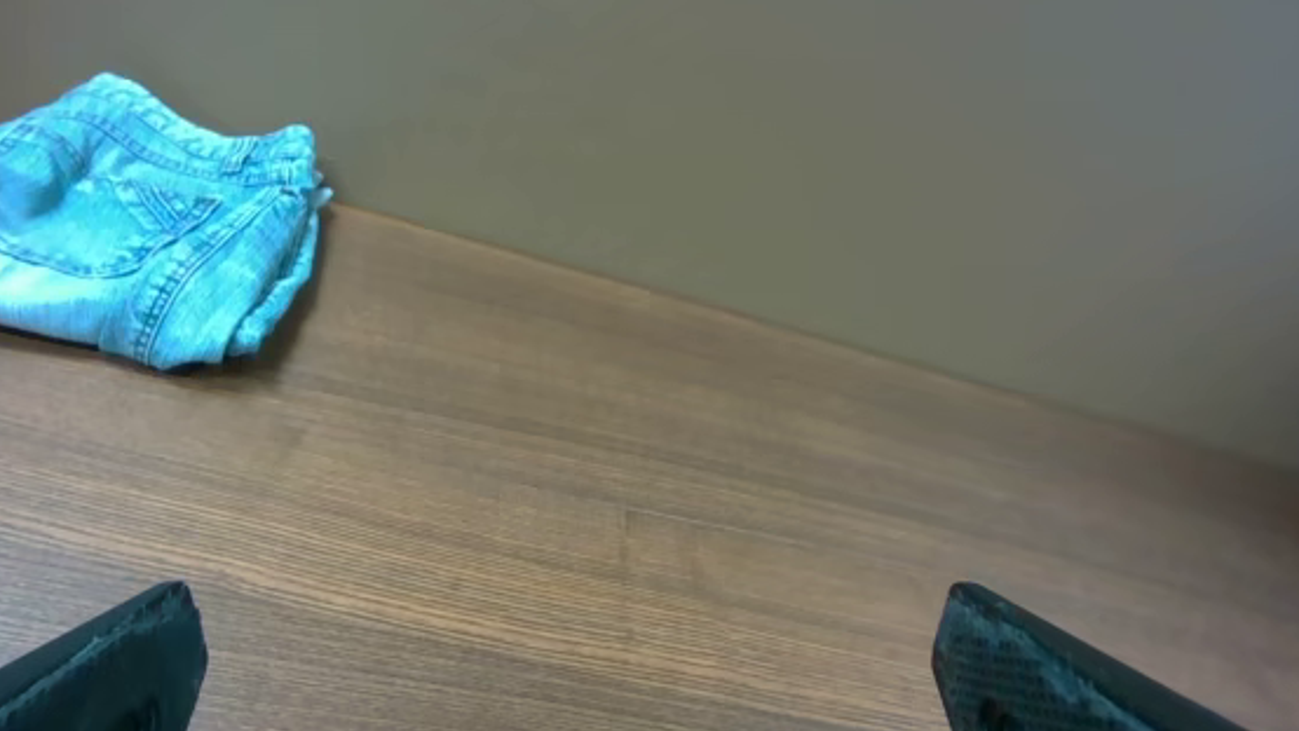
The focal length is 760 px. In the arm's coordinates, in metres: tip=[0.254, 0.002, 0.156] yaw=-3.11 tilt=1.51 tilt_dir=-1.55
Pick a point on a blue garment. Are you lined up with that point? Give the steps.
Blue garment: at (92, 223)
Going straight down, the gripper lands: below the picture
Error right in the picture ≈ -0.240 m
Error up in the picture ≈ 0.337 m
Picture right, in the arm's axes = (cos(yaw), sin(yaw)) = (cos(-3.11), sin(-3.11)) = (-1.000, -0.032)
Picture up, in the arm's axes = (-sin(yaw), cos(yaw)) = (0.032, -1.000)
Move = error right · picture right + error up · picture up = -0.240 · (-1.000, -0.032) + 0.337 · (0.032, -1.000) = (0.251, -0.329) m
New position = tip + move = (0.254, 0.002) + (0.251, -0.329) = (0.505, -0.327) m
Distance to move = √(0.251² + (-0.329)²) = 0.414 m
Lined up (within 0.02 m)? 0.414 ≥ 0.02, so no
